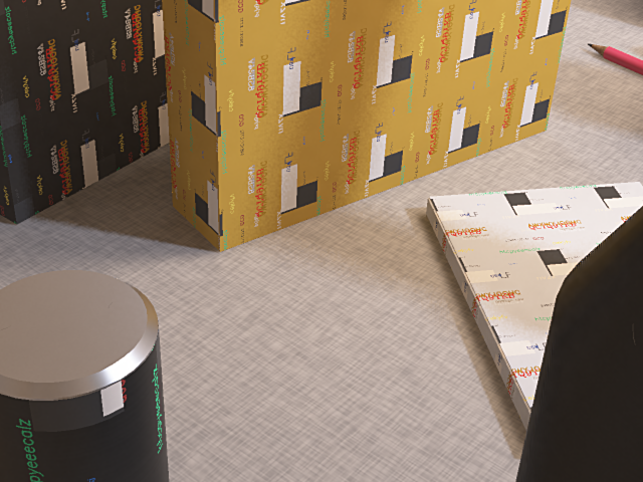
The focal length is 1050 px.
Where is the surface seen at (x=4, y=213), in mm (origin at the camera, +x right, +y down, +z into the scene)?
(-192, -17, 648)

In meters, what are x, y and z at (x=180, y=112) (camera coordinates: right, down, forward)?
(-0.081, -0.074, 0.613)

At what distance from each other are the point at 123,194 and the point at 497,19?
26.4 cm

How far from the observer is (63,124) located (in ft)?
2.11

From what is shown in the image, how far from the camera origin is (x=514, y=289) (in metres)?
0.59

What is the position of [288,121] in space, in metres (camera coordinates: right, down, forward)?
(-0.019, -0.069, 0.609)

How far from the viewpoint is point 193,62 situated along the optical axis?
579 millimetres

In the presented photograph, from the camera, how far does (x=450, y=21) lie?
0.65 meters

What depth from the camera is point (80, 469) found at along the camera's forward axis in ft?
1.33

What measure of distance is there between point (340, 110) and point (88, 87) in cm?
15.4

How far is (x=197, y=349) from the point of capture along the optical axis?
56.1cm

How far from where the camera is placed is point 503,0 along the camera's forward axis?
665mm

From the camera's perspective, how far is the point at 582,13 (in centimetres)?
94.0

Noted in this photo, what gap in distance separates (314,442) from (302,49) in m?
0.22

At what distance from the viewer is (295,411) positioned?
1.730 feet

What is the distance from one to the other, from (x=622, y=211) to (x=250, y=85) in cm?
25.2

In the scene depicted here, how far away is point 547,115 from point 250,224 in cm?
25.2

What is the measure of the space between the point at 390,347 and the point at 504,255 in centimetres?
10.0
